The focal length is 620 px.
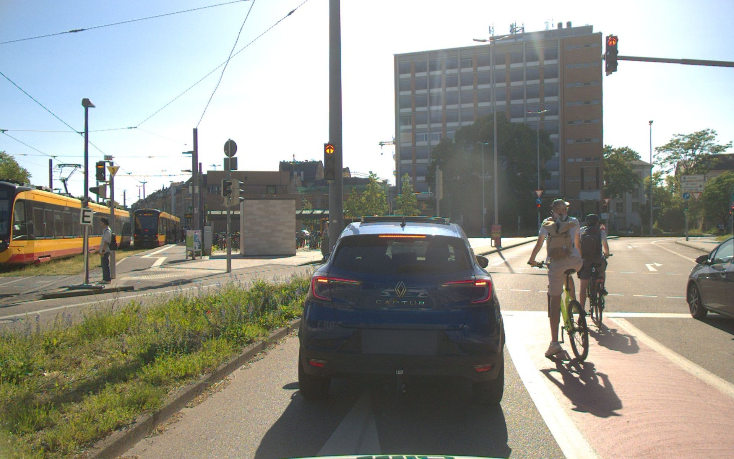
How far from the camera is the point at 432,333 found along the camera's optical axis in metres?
5.00

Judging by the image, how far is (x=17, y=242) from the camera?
24.2 meters

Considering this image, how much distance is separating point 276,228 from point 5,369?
27.0 m

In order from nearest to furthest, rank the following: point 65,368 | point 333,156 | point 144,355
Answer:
point 65,368, point 144,355, point 333,156

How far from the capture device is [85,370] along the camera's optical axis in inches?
232

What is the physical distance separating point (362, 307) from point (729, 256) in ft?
24.2

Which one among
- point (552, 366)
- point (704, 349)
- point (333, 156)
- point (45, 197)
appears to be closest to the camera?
point (552, 366)

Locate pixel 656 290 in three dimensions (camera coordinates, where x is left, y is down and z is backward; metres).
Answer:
(-6.84, 1.49, -14.86)

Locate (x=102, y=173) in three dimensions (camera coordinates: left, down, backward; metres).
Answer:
(8.38, -1.56, -19.12)

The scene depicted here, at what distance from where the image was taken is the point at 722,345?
8147 mm

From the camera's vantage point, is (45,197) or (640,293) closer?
(640,293)

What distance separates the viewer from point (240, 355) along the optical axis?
6.79m

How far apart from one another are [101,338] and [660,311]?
9.40 meters

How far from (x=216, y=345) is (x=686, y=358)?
18.0 ft

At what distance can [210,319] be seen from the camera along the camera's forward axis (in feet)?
27.6

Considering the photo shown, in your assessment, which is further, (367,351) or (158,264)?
(158,264)

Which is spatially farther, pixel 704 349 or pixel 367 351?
pixel 704 349

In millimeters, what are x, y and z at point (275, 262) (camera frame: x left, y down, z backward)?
(4144, 1485, -26062)

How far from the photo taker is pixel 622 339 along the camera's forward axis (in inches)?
335

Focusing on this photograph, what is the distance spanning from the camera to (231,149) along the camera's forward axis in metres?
22.3

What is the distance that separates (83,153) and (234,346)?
14138mm

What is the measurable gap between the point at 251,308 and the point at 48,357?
278 cm

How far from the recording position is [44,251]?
89.0 feet
